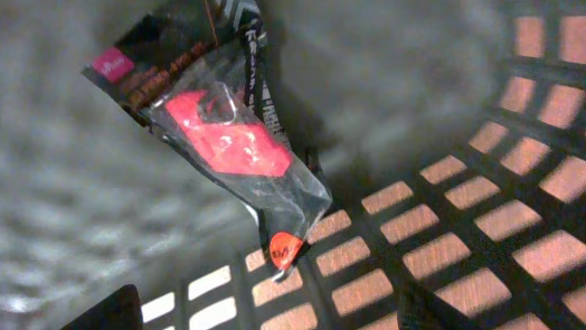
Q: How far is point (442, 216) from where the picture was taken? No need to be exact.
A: 18 cm.
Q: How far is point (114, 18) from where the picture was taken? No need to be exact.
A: 16 cm.
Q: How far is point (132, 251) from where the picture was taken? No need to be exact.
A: 21 cm.
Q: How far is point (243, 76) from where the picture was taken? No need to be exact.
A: 16 cm.
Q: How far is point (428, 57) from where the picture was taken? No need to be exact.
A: 20 cm.
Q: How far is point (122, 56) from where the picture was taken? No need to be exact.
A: 16 cm.
